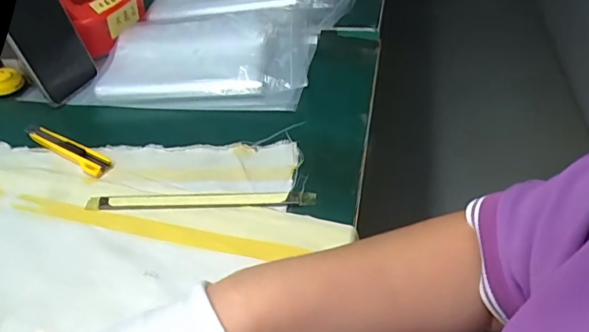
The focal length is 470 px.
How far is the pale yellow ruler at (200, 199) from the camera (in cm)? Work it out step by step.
Edge pixels: (86, 203), (317, 197)
Physical size parallel to the image plane ≈ 20.1 cm
Size in the image = sqrt((317 - 86)^2 + (203 - 197)^2) = 231 px
Depth = focal length * physical size / size in the image = 470 * 20.1 / 231 = 40.9 cm
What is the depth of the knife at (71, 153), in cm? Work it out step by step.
Edge pixels: (30, 127), (107, 171)
Physical size parallel to the image plane ≈ 8.9 cm
Size in the image = sqrt((107 - 30)^2 + (171 - 127)^2) = 89 px
Depth = focal length * physical size / size in the image = 470 * 8.9 / 89 = 47.0 cm
